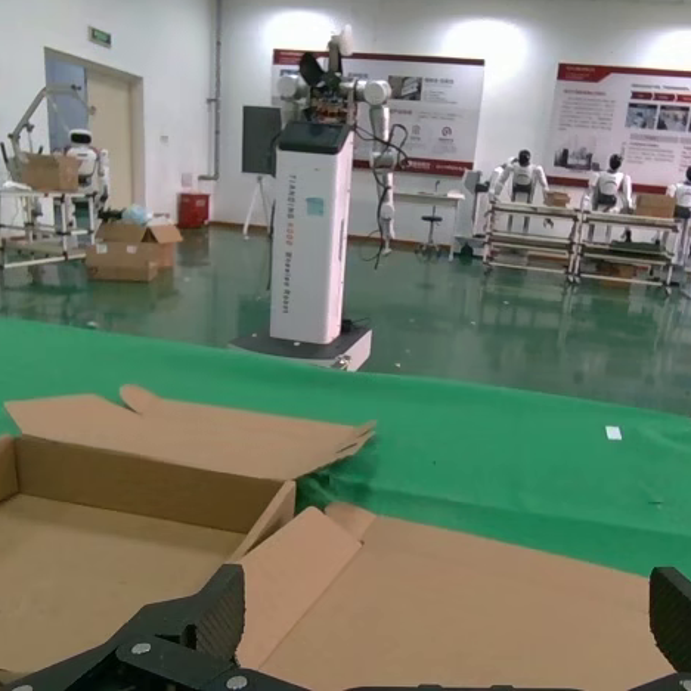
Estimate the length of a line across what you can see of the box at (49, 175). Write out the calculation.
Real size ≈ 29.2 cm
Opposite edges: (49, 190), (51, 155)
Apparent size = √((51 - 49)² + (190 - 155)²) = 35 px
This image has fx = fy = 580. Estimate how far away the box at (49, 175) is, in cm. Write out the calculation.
Distance = focal length × real size / apparent size = 580 × 29.2 / 35 = 483.9 cm
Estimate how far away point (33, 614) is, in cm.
35.9
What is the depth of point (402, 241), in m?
6.860
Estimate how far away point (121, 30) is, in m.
5.921
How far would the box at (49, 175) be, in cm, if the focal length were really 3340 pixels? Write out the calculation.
Distance = focal length × real size / apparent size = 3340 × 29.2 / 35 = 2786.5 cm
